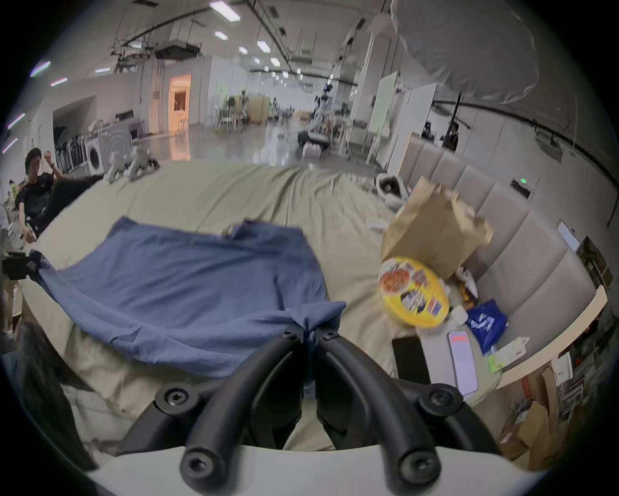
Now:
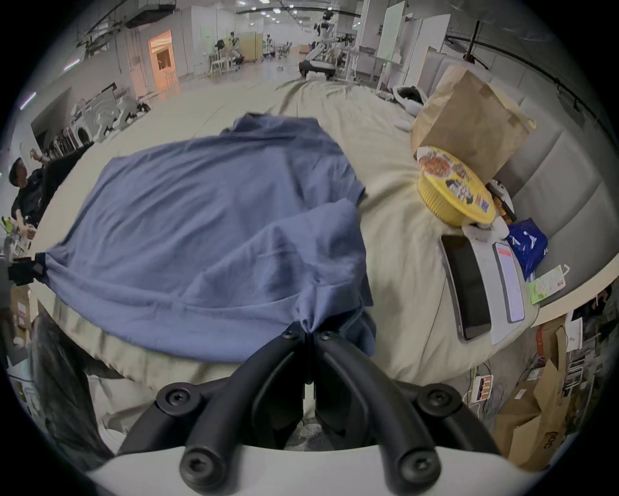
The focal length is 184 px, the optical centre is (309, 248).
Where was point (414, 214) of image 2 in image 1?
[370, 323]
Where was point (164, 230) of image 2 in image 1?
[175, 323]
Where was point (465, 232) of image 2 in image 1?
[417, 331]
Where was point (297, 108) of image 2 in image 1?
[287, 212]
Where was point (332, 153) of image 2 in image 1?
[310, 269]
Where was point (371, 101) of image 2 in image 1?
[354, 196]
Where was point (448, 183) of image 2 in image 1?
[402, 296]
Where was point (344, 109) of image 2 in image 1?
[328, 211]
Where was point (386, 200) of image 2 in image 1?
[348, 313]
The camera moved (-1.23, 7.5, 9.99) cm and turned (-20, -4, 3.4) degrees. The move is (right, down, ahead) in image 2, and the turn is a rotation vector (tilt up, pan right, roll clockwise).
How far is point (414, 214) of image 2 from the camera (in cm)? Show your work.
In image 1: (370, 323)
Lens distortion: too large to triangulate
Depth: about 26.2 cm
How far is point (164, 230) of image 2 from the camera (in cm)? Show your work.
In image 1: (175, 323)
Lens distortion: too large to triangulate
Depth: about 20.9 cm
